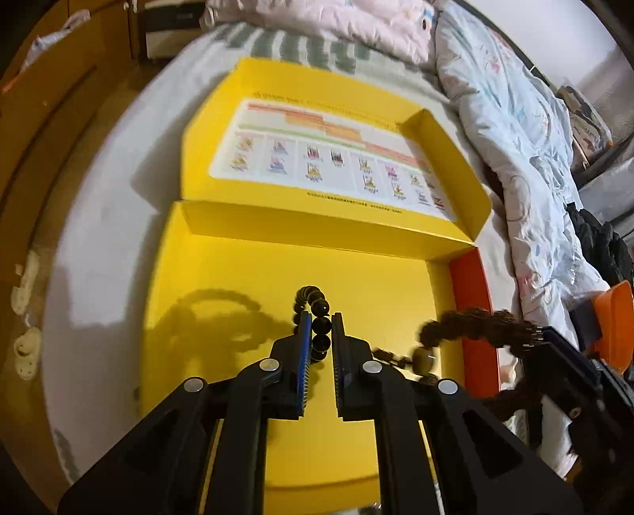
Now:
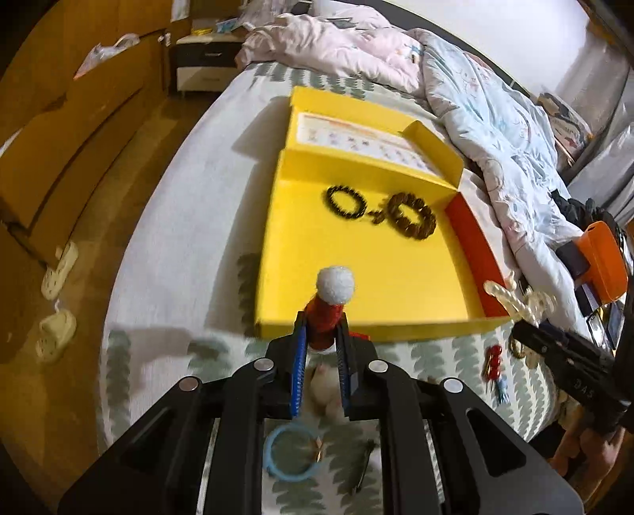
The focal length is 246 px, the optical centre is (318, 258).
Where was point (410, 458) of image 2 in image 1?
on the gripper
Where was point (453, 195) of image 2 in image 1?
[465, 249]
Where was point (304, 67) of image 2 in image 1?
[278, 27]
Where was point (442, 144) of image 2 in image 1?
[460, 159]
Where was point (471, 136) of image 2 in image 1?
[492, 135]
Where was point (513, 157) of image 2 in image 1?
[533, 159]
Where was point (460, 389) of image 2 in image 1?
on the gripper
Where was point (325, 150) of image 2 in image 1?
[253, 192]
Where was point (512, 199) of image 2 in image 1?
[535, 238]
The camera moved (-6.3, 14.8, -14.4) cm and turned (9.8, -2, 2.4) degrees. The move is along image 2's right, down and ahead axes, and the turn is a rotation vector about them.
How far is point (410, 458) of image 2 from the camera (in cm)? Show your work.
In image 1: it moves with the camera, so can't triangulate
Depth by eye ≈ 3.8 cm
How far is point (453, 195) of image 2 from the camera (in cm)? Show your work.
In image 1: (465, 249)
Lens distortion: too large to triangulate
Depth by eye ≈ 41.0 cm
